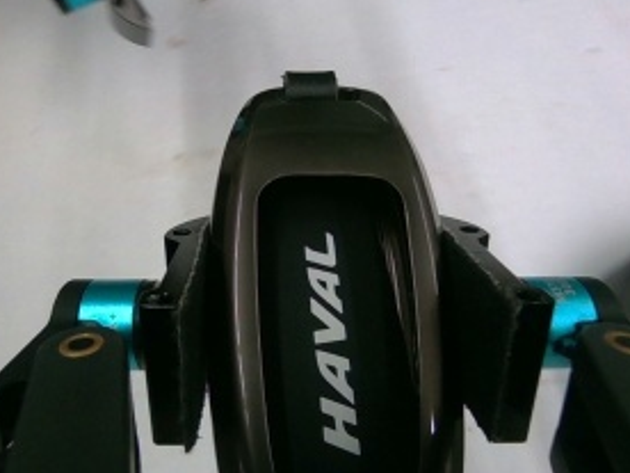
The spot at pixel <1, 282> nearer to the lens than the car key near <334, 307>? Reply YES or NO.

NO.

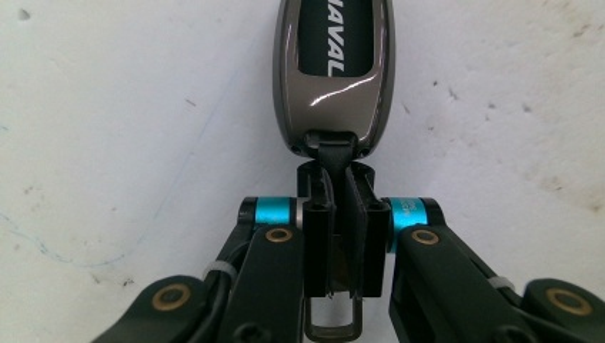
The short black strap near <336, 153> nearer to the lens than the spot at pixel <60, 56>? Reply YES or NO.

YES.

